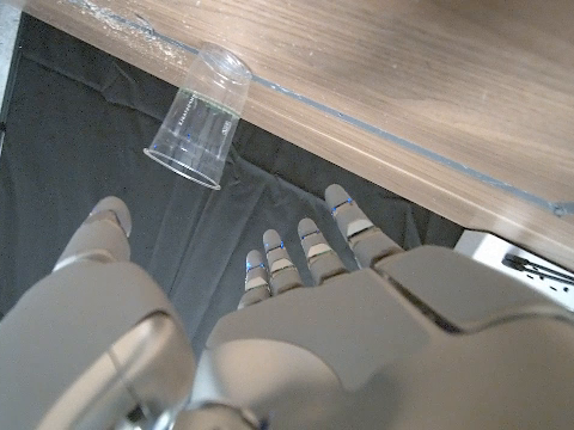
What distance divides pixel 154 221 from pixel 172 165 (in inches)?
17.10

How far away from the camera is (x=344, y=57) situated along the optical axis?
0.190 meters

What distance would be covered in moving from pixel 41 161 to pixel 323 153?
845mm

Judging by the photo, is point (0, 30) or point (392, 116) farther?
point (0, 30)

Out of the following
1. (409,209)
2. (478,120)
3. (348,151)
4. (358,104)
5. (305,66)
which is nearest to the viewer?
(478,120)

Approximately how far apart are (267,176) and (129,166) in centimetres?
37.6

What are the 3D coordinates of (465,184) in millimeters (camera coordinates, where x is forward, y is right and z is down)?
(319, 186, -29)

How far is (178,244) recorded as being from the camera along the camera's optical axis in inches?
24.14

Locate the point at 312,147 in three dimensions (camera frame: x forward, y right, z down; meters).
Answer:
(0.513, 0.044, -0.116)

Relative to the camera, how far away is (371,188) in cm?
55.4

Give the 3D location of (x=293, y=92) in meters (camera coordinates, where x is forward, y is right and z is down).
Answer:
(0.292, 0.005, -0.120)

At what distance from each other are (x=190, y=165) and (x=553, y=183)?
0.962 ft

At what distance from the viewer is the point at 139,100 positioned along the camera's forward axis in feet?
2.104

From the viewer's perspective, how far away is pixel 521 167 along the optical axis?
0.749 ft

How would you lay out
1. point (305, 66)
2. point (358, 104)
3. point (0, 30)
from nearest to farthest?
point (305, 66) < point (358, 104) < point (0, 30)

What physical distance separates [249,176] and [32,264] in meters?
0.768

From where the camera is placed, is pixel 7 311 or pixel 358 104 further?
pixel 7 311

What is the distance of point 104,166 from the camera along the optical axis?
2.170ft

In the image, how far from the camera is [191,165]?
0.263 metres

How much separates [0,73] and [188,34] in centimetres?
95.9

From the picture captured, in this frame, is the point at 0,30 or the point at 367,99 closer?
the point at 367,99

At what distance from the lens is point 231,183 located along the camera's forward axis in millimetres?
591

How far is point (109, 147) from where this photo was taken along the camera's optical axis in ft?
2.161
